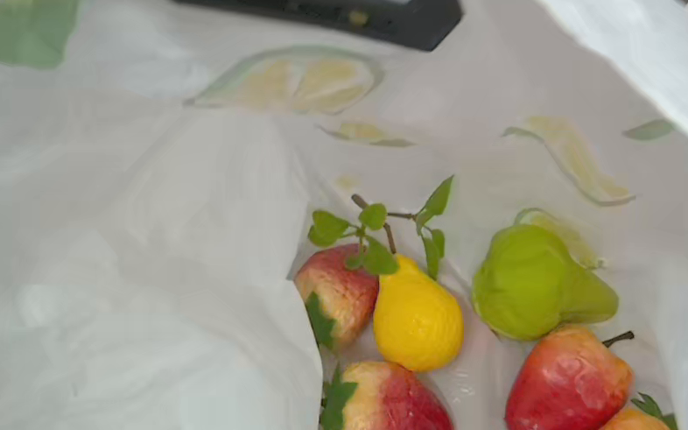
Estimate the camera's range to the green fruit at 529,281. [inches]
14.8
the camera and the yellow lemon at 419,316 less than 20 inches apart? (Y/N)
Y
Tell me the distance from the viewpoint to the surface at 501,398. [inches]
14.9
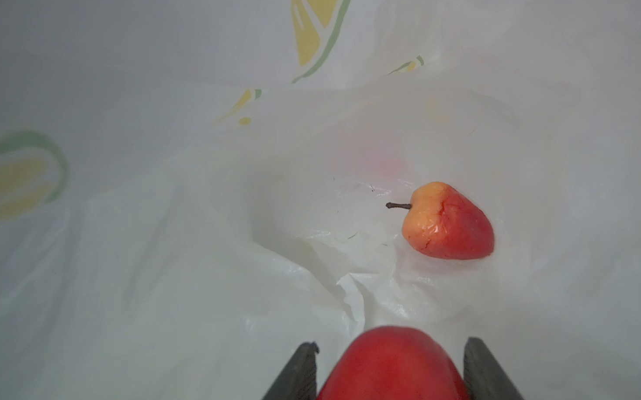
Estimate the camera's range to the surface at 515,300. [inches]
7.8
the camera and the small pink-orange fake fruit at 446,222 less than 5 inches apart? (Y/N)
N
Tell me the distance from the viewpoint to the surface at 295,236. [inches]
11.0
